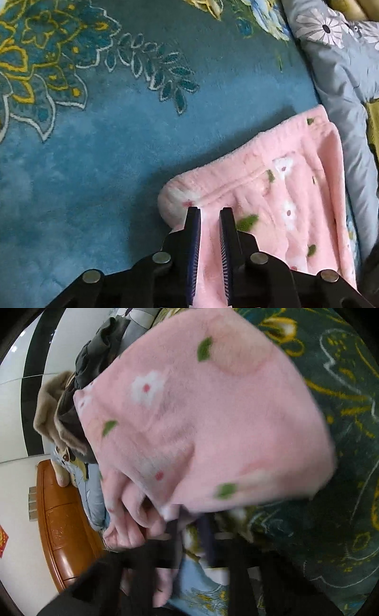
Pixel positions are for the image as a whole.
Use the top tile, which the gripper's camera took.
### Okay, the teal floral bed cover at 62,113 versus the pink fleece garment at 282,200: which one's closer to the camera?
The teal floral bed cover.

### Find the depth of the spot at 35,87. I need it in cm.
14.0 centimetres.

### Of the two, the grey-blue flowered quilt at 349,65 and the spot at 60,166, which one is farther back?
The grey-blue flowered quilt at 349,65.

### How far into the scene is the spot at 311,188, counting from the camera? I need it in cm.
28.6 centimetres.

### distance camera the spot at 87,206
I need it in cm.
14.9 centimetres.

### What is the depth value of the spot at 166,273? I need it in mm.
73 millimetres.

